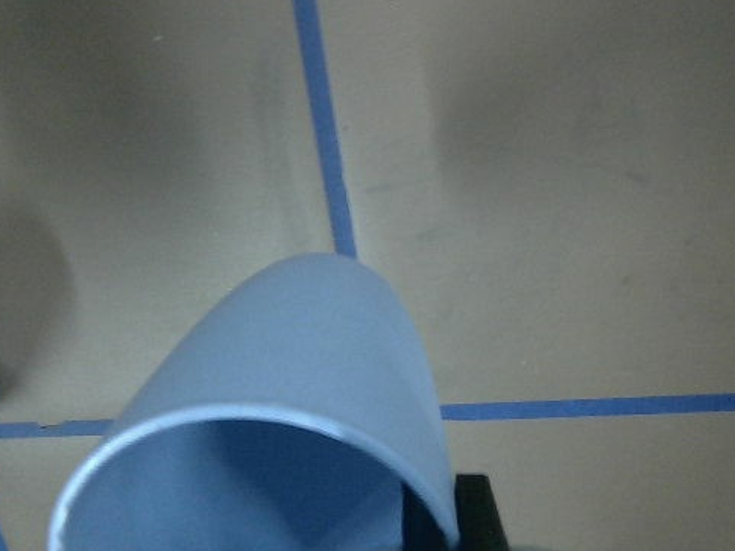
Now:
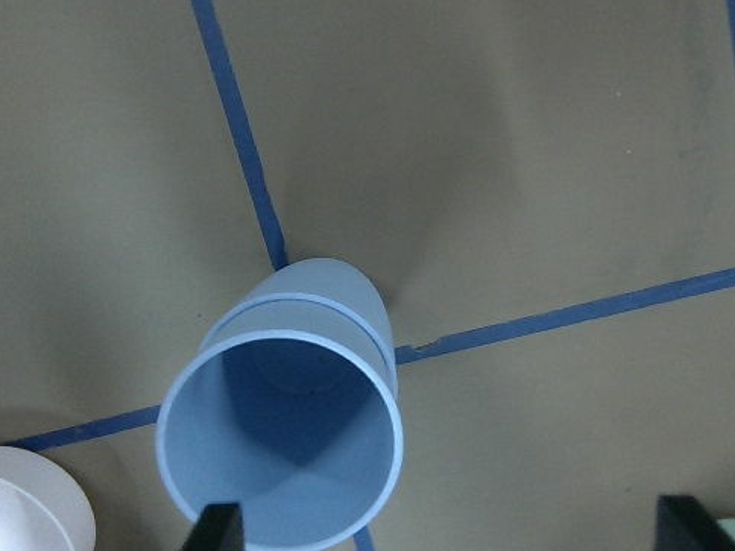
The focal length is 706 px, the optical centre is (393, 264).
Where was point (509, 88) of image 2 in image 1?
[107, 209]
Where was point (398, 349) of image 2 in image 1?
[24, 424]
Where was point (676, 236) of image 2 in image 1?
hidden
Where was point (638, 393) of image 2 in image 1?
hidden
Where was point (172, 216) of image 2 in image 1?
out of view
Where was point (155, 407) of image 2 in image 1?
out of view
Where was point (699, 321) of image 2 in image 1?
hidden
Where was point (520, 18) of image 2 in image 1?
[112, 145]
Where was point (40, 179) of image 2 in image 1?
out of view
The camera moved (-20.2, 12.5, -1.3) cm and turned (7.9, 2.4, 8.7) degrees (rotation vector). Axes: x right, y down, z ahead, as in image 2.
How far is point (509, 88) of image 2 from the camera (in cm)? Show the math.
Match in image 1: (107, 209)
Lens distortion: small
With the camera's turn undone = (107, 209) rotated by (-7.9, -2.4, -8.7) degrees = (73, 353)
Disparity in x = 73 − 509 = -436 px
Pixels from centre = 73 − 393 = -320 px
Depth = (focal length × move right − pixels from centre × move ahead) ÷ disparity = (706 × (-20.2) − (-320) × (-1.3)) ÷ (-436) = (-14261.2 − 416) ÷ (-436) = -14677.2 ÷ (-436) = 33.7 cm
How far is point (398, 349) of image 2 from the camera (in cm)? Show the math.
Match in image 1: (24, 424)
Lens distortion: small
With the camera's turn undone = (24, 424) rotated by (-7.9, -2.4, -8.7) degrees = (5, 597)
Disparity in x = 5 − 398 = -393 px
Pixels from centre = 5 − 393 = -388 px
Depth = (focal length × move right − pixels from centre × move ahead) ÷ disparity = (706 × (-20.2) − (-388) × (-1.3)) ÷ (-393) = (-14261.2 − 504.4) ÷ (-393) = -14765.6 ÷ (-393) = 37.6 cm
